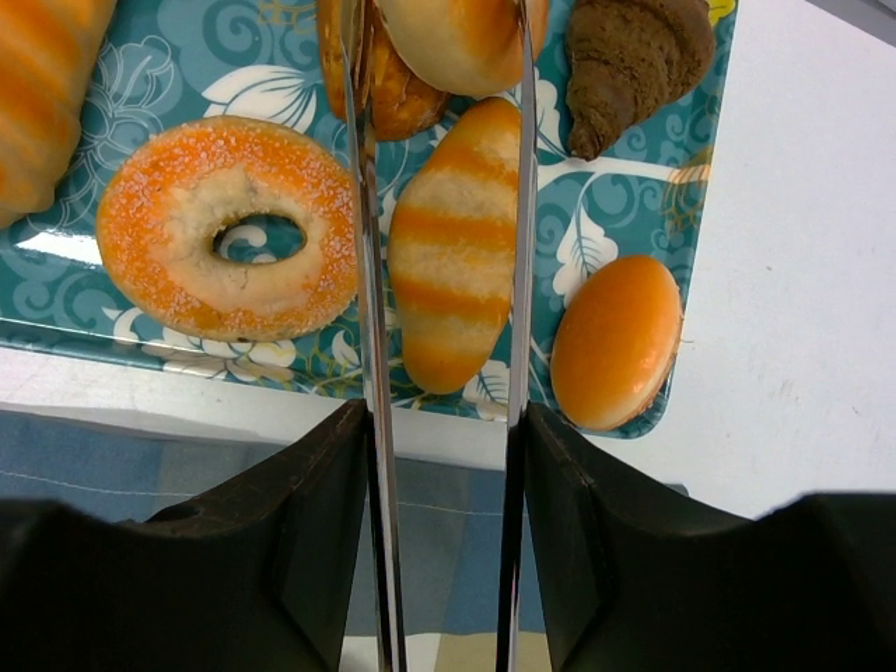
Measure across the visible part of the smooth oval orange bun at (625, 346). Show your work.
True span ≈ 5.3 cm
Endpoints: (565, 316), (669, 368)
Span in pixels = √((669 - 565)² + (368 - 316)²) = 116 px
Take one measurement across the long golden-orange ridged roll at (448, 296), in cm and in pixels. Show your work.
True span ≈ 11.6 cm
Endpoints: (443, 393), (458, 122)
Span in pixels = √((458 - 443)² + (393 - 122)²) = 271 px
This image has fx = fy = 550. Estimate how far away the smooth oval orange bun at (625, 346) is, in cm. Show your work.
Depth = focal length · true span / span in pixels = 550 · 5.3 / 116 = 25.1 cm
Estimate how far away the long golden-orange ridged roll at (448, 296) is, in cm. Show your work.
Depth = focal length · true span / span in pixels = 550 · 11.6 / 271 = 23.5 cm
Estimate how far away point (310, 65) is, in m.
0.23
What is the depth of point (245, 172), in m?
0.19
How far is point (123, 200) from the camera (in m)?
0.18
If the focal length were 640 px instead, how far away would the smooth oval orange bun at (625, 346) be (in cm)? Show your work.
Depth = focal length · true span / span in pixels = 640 · 5.3 / 116 = 29.2 cm
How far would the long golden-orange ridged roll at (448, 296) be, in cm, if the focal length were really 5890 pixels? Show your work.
Depth = focal length · true span / span in pixels = 5890 · 11.6 / 271 = 252.1 cm
